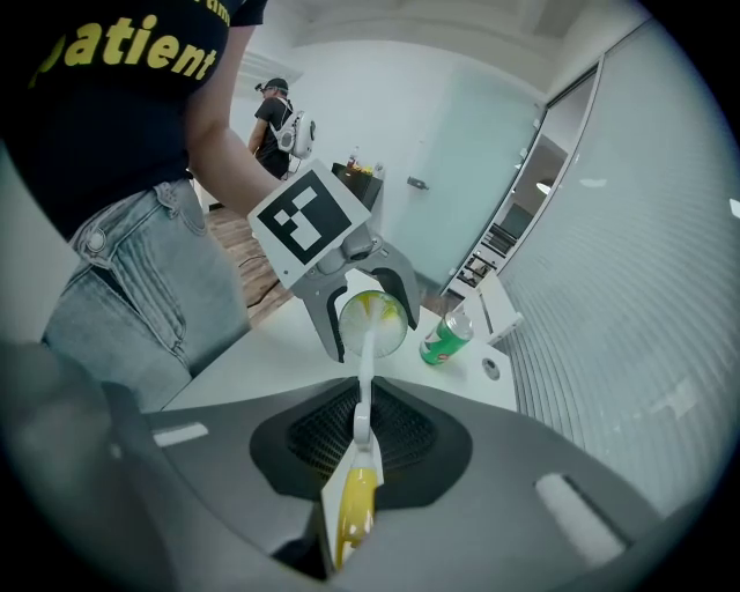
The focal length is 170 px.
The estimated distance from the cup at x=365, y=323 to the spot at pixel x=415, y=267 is 2.05 m.
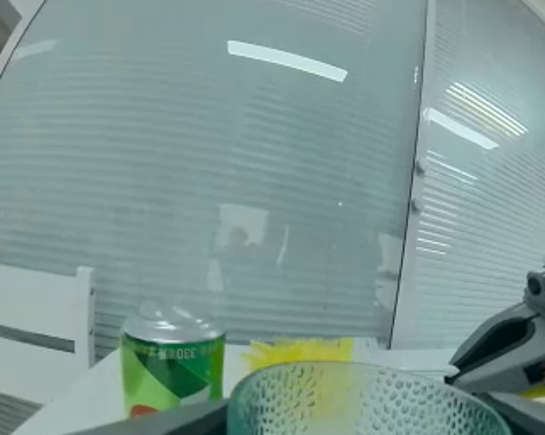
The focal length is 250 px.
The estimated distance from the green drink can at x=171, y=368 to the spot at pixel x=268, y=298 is 0.39 m.
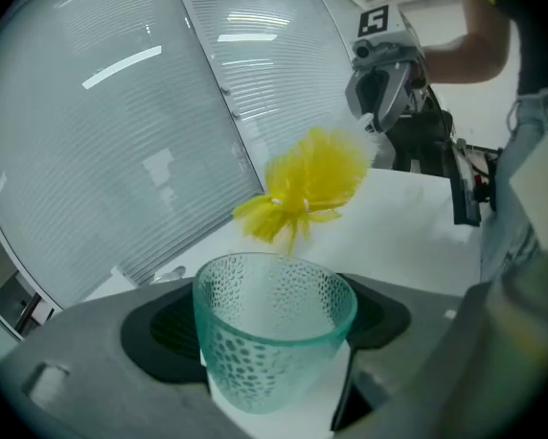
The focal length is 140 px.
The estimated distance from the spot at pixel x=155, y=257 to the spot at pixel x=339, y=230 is 0.61 m.
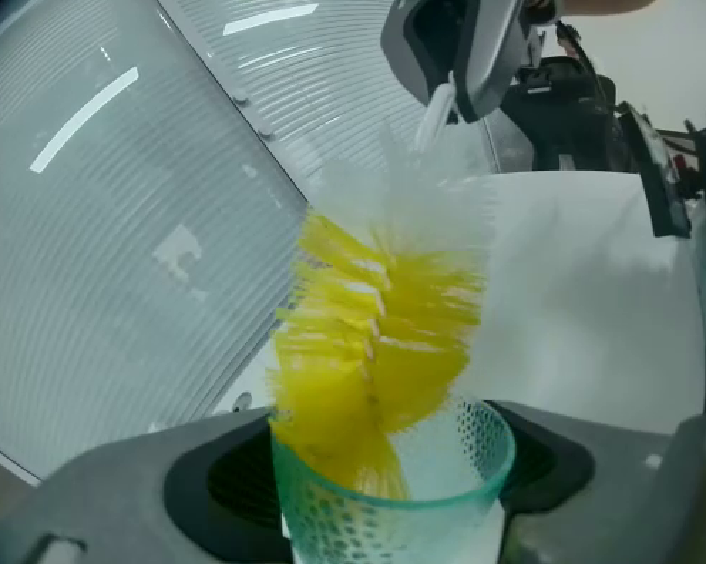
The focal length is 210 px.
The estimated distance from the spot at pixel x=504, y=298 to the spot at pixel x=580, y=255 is 0.12 m.
